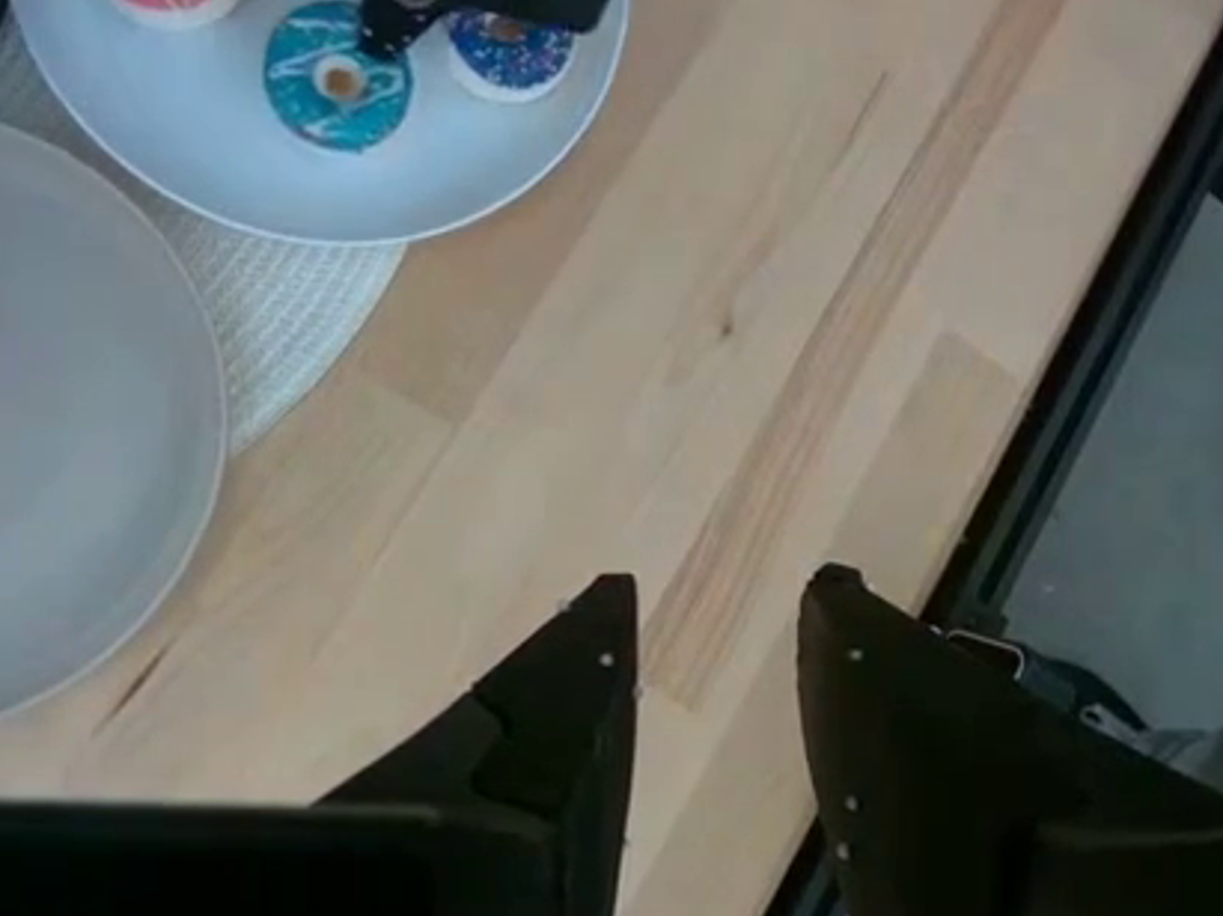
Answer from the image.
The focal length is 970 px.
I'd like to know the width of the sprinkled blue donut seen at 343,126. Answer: 2 in
